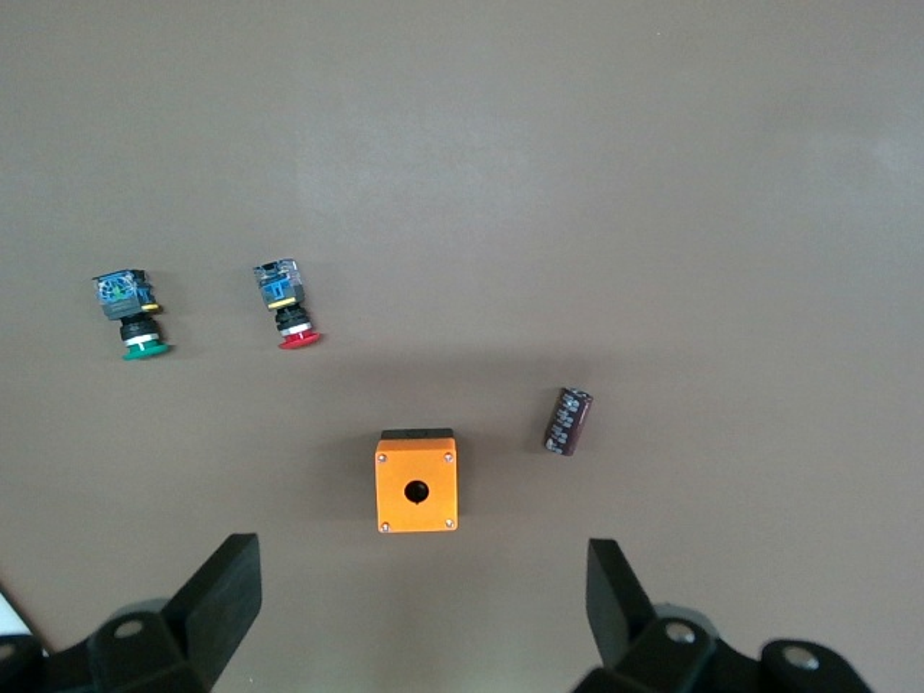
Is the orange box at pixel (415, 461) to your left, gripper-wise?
Yes.
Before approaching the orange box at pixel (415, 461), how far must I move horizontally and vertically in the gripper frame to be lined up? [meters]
Left 0.03 m; down 0.08 m.
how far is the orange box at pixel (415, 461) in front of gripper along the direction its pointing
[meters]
0.33 m.
